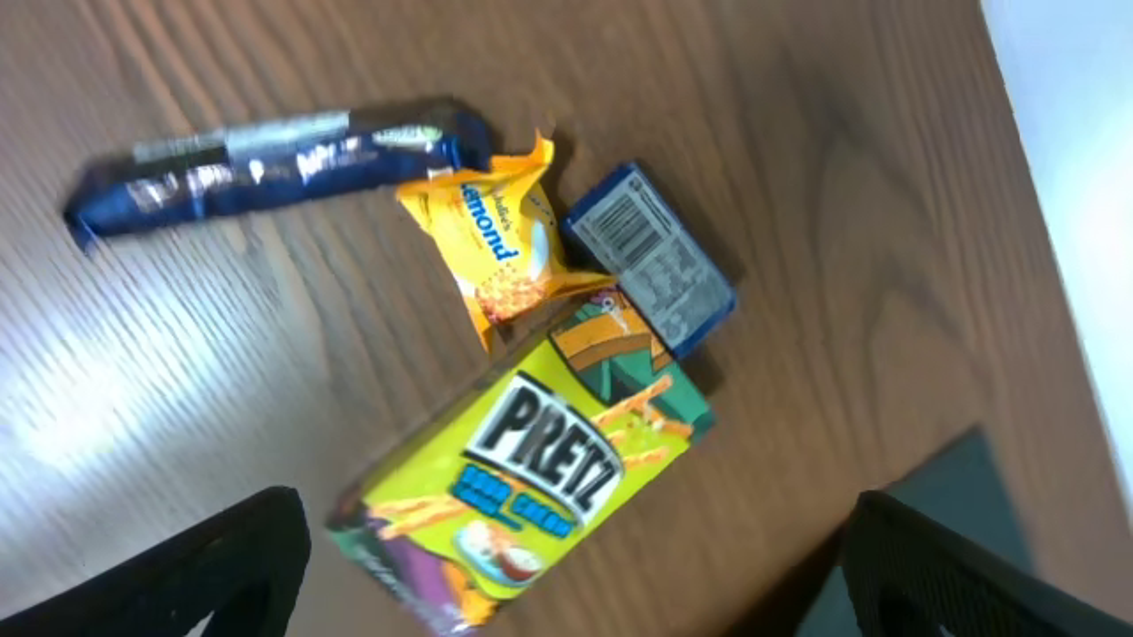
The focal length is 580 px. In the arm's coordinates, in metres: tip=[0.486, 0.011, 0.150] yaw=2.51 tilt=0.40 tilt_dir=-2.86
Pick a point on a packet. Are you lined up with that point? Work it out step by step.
Packet: pixel (585, 413)
Spot straight below the gripper: (476, 345)
Offset right in the image ≈ 0.041 m
Offset up in the image ≈ -0.023 m
Image right, in the arm's axes = (cos(yaw), sin(yaw)) = (cos(2.51), sin(2.51)) = (-0.807, 0.590)
Image up, in the arm's axes = (-sin(yaw), cos(yaw)) = (-0.590, -0.807)
Move = offset right × image right + offset up × image up = 0.041 × (-0.807, 0.590) + (-0.023) × (-0.590, -0.807) = (-0.020, 0.043) m
Target = tip + move = (0.486, 0.011) + (-0.020, 0.043) = (0.466, 0.054) m
Distance to move = √((-0.020)² + 0.043²) = 0.047 m
Lined up (within 0.02 m)? 0.047 ≥ 0.02, so no
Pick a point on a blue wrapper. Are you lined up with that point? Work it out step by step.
Blue wrapper: pixel (273, 165)
Spot straight below the gripper: (476, 345)
Offset right in the image ≈ -0.072 m
Offset up in the image ≈ 0.071 m
Image right, in the arm's axes = (cos(yaw), sin(yaw)) = (cos(2.51), sin(2.51)) = (-0.807, 0.590)
Image up, in the arm's axes = (-sin(yaw), cos(yaw)) = (-0.590, -0.807)
Move = offset right × image right + offset up × image up = -0.072 × (-0.807, 0.590) + 0.071 × (-0.590, -0.807) = (0.016, -0.100) m
Target = tip + move = (0.486, 0.011) + (0.016, -0.100) = (0.502, -0.089) m
Distance to move = √(0.016² + (-0.100)²) = 0.101 m
Lined up (within 0.02 m)? 0.101 ≥ 0.02, so no
